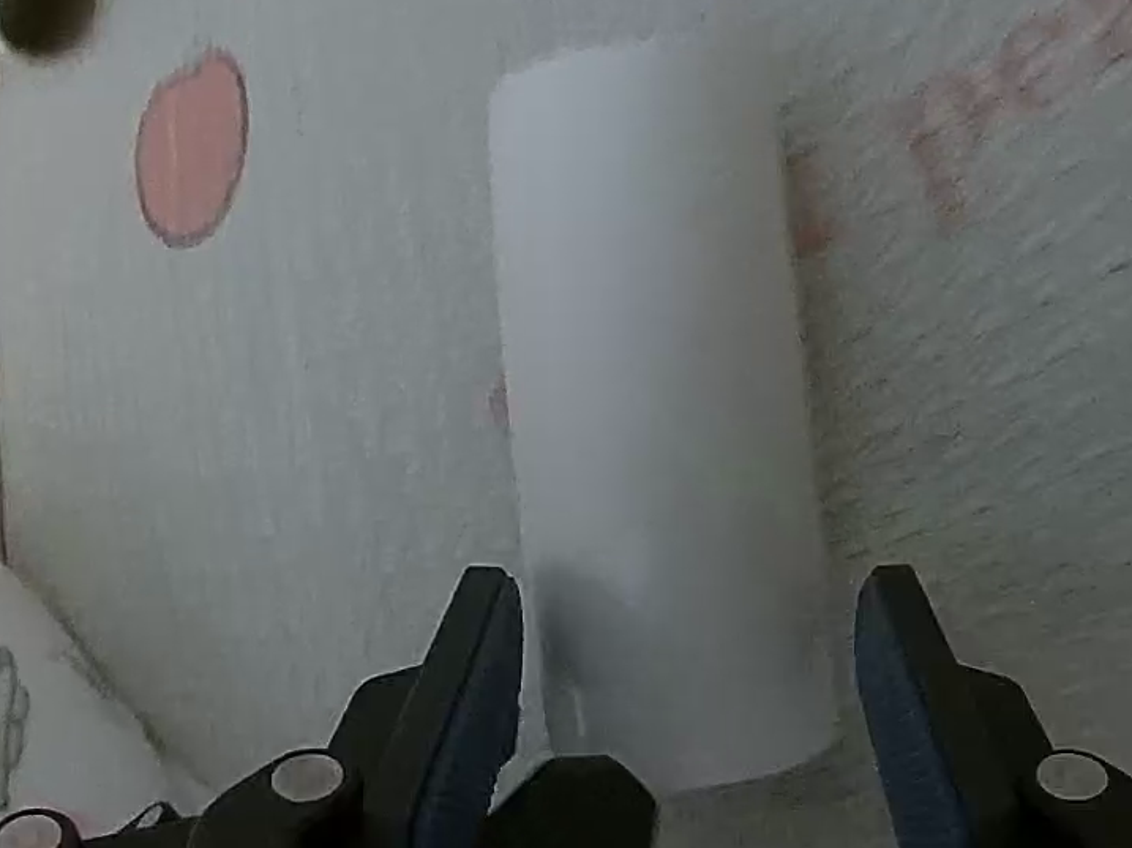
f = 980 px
**For a two-finger grasp, how wide is the white paper tube at (671, 542)?**
39 mm.

**From end to end, how long is the white paper tube at (671, 542)?**
96 mm.

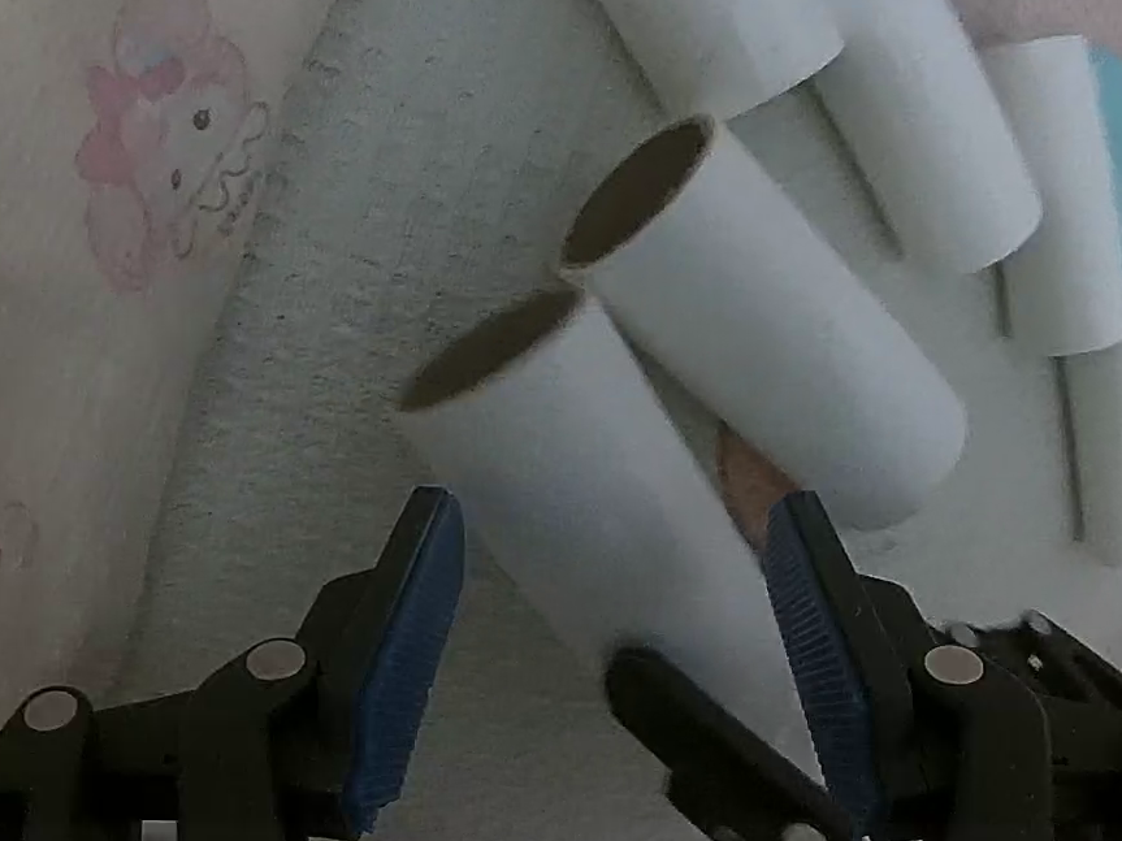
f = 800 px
**For a two-finger grasp, how wide is the white paper roll at (705, 259)?**
41 mm.

